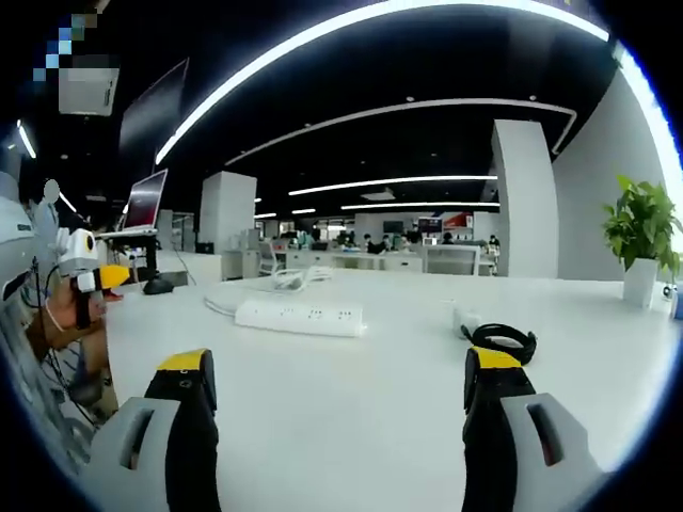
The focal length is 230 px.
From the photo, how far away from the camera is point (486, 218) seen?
177.00 inches

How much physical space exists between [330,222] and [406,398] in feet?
16.718

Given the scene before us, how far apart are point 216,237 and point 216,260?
2335mm

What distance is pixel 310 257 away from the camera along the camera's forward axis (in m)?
3.171

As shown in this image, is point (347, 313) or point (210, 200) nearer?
point (347, 313)

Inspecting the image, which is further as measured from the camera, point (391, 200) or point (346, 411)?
point (391, 200)

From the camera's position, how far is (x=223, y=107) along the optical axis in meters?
2.459

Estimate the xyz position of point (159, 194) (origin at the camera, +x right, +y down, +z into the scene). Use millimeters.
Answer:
(-705, -238, 653)

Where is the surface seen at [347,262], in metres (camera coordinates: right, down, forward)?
(0.107, 0.103, 3.076)

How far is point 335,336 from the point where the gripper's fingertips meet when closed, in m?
0.218

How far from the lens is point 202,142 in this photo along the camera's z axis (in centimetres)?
329.8

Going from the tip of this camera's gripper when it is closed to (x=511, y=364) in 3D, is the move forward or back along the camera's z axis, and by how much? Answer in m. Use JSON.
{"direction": "back", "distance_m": 0.058}

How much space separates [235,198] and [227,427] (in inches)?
197.58

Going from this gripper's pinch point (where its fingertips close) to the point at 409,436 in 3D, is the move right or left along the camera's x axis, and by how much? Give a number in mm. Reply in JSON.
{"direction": "right", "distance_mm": 38}

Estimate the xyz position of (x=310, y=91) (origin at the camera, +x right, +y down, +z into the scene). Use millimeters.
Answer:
(-374, -2089, 2300)

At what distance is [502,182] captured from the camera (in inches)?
91.99

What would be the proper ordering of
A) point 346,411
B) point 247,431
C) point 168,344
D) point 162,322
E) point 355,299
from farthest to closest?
point 355,299 > point 162,322 > point 168,344 > point 346,411 > point 247,431

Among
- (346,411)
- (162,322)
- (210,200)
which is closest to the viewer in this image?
(346,411)

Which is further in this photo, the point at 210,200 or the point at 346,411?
the point at 210,200

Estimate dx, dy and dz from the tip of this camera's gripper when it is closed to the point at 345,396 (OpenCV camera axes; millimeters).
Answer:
(-6, 72, 48)

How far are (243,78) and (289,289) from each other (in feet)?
7.816

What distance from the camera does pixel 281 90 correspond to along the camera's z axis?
225.9 cm

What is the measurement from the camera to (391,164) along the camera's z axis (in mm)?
4303

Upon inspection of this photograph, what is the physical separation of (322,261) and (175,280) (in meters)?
1.910

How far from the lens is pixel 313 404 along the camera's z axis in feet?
0.526

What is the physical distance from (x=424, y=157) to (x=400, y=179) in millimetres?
931

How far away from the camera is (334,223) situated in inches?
203.88
